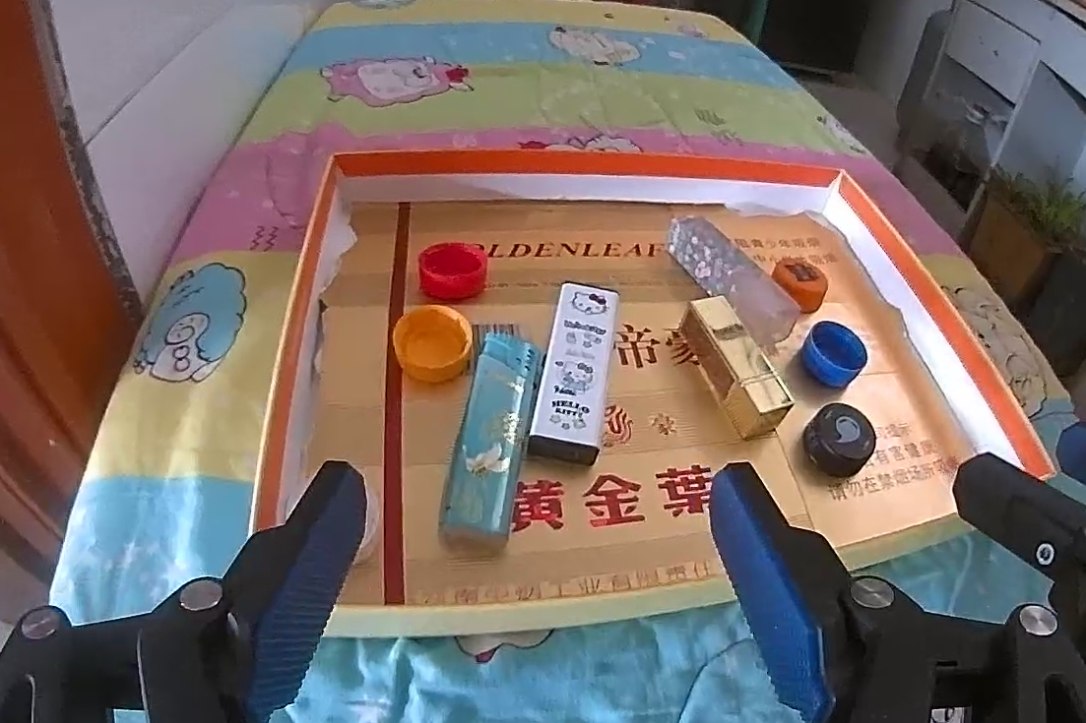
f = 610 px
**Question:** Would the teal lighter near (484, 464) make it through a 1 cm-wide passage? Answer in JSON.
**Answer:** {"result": false}

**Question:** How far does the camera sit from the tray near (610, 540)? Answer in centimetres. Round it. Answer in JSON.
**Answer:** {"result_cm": 19}

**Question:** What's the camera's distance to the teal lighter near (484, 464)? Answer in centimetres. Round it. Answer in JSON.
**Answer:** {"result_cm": 19}

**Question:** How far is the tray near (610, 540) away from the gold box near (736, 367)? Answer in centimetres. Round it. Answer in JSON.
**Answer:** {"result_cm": 8}

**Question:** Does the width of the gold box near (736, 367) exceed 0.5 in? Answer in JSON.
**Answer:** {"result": true}

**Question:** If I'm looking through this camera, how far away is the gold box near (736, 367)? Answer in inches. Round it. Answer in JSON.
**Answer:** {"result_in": 9}

